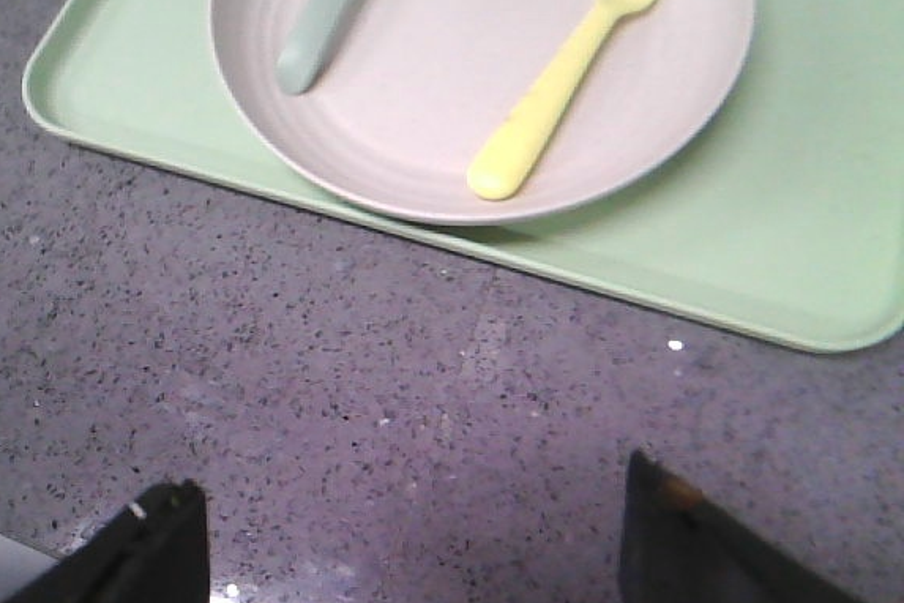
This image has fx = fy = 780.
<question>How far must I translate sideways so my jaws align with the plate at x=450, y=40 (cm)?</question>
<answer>right by 2.0 centimeters</answer>
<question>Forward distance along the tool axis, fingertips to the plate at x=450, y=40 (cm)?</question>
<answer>27.0 centimeters</answer>
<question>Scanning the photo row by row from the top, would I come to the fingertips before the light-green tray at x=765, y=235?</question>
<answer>no</answer>
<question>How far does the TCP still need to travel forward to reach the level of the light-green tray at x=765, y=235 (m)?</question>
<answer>0.193 meters</answer>
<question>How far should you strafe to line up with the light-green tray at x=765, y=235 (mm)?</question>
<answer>right by 137 millimeters</answer>
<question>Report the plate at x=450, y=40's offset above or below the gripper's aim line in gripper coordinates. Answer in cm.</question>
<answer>up by 6.6 centimeters</answer>
